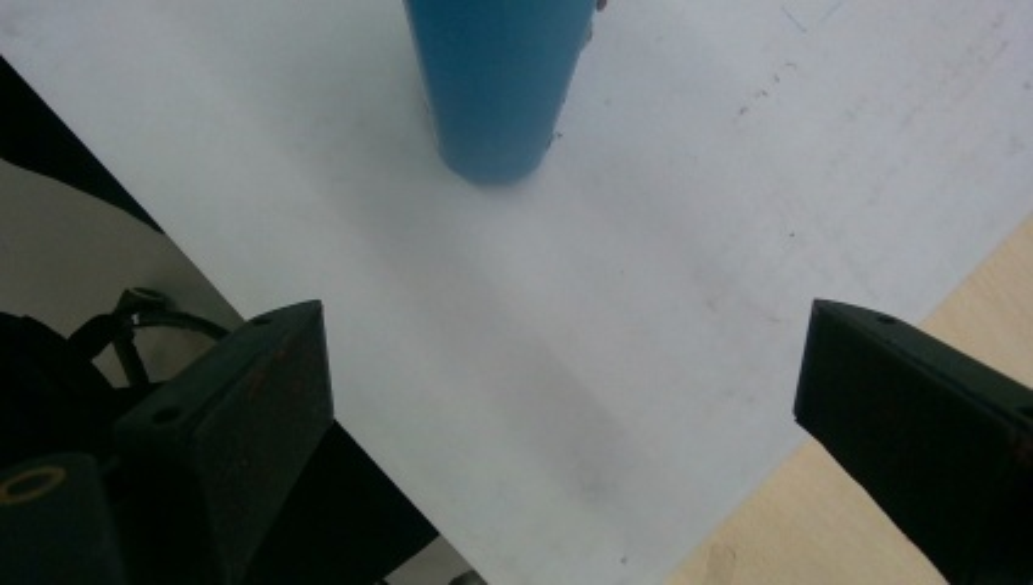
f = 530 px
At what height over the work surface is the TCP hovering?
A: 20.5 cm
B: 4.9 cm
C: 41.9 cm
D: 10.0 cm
D
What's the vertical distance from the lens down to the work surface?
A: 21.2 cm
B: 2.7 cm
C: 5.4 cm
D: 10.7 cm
A
